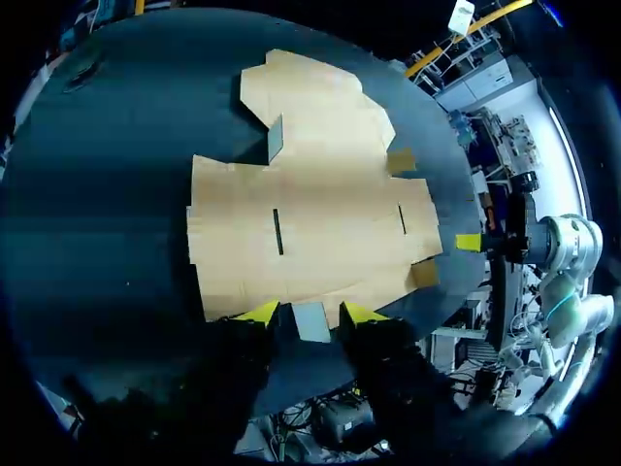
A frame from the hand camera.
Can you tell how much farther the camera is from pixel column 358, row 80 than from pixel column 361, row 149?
4.3 cm

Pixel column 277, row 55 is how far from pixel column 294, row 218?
26.5 cm

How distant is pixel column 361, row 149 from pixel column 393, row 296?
20.8 cm

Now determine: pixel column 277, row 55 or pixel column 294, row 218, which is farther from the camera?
Pixel column 277, row 55

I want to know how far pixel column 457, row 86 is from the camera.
229.1 cm

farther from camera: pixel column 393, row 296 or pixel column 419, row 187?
Pixel column 419, row 187

